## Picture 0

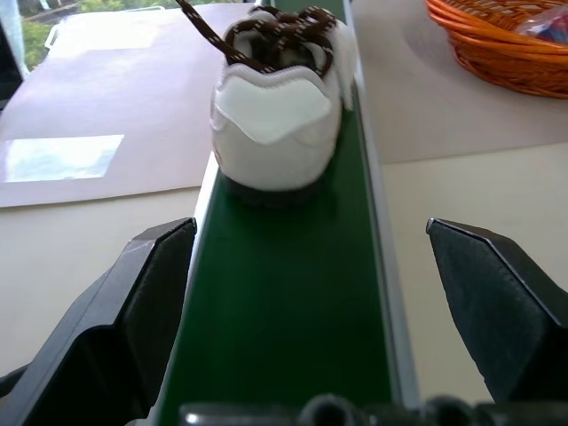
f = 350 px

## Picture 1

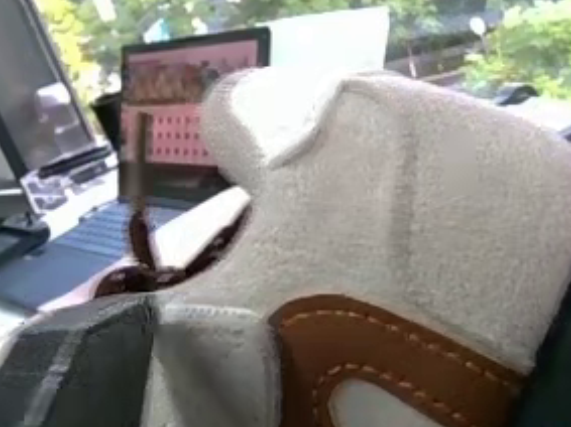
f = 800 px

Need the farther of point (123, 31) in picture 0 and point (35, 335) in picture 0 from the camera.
point (123, 31) in picture 0
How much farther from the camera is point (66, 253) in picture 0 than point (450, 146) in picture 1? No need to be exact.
108 mm
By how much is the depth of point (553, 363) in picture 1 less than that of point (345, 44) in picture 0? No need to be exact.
71 mm
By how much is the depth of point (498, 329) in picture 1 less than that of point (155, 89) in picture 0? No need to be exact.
246 mm
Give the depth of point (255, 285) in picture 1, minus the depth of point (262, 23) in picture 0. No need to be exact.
-43 mm
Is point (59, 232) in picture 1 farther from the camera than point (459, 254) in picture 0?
yes
